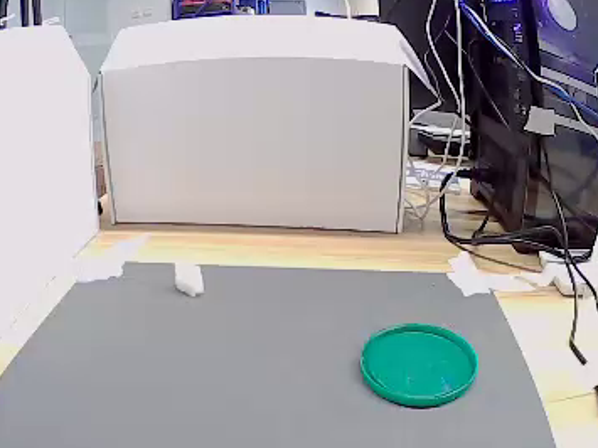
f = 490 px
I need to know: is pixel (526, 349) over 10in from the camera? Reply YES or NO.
YES
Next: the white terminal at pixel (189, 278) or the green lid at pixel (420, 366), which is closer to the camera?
The green lid
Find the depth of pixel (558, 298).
Around 392mm
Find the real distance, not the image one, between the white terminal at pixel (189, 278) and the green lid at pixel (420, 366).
Around 212mm
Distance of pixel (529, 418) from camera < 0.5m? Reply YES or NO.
YES
